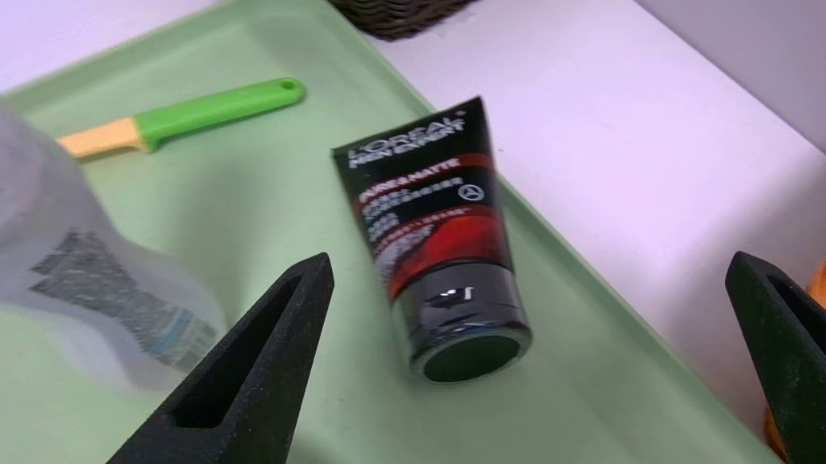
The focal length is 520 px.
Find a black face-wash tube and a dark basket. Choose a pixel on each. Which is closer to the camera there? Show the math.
Black face-wash tube: pixel (416, 169), depth ≈ 22.0 cm
Dark basket: pixel (391, 26), depth ≈ 27.9 cm
Comparison: 22.0 < 27.9
Answer: black face-wash tube
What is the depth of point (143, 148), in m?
0.238
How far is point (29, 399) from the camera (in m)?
0.196
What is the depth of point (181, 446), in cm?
6.8
